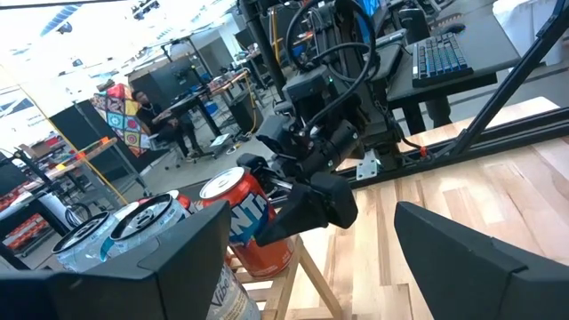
State whether the label near (250, 212) appears left or right of the gripper.

Left.

Which gripper-frame move puts the fingers right at the silver can near (161, 212)?

Left 0.106 m, then down 0.055 m, then forward 0.094 m.

The label near (250, 212): how far above or below the gripper axis, as the wrist camera sees it?

Down 0.096 m.

